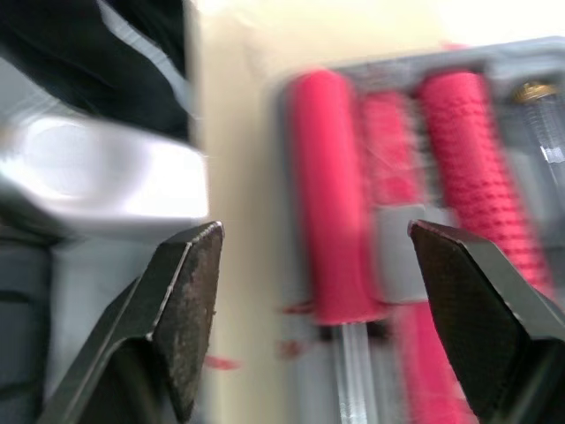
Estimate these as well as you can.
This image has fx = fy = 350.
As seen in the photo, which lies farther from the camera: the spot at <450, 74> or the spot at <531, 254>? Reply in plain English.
The spot at <450, 74> is more distant.
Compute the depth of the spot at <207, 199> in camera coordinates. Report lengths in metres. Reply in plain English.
0.146 m from the camera.
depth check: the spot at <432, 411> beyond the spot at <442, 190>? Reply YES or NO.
NO
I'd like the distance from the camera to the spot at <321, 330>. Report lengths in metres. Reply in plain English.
Estimated at 0.111 m.
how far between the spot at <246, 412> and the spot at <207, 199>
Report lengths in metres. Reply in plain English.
Close to 0.082 m.
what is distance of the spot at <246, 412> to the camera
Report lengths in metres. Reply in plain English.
Looks like 0.118 m.
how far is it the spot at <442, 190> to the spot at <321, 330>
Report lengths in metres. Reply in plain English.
Around 0.065 m, point to point.
